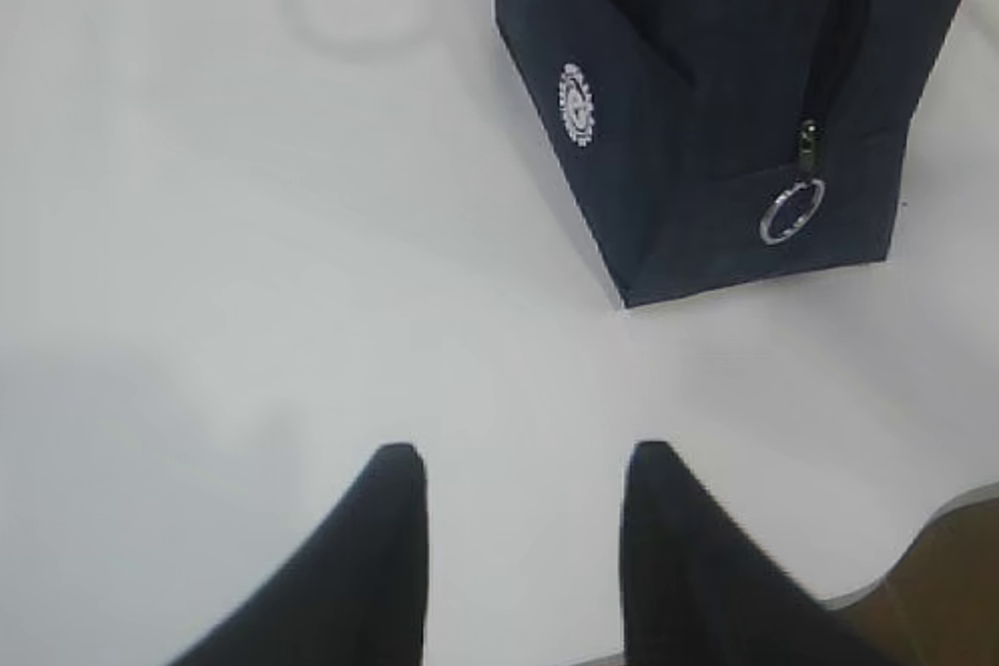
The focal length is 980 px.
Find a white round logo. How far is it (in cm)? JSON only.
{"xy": [574, 91], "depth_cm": 40.7}
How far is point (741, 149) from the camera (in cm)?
34.2
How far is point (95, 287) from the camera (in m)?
0.43
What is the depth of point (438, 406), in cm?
39.2
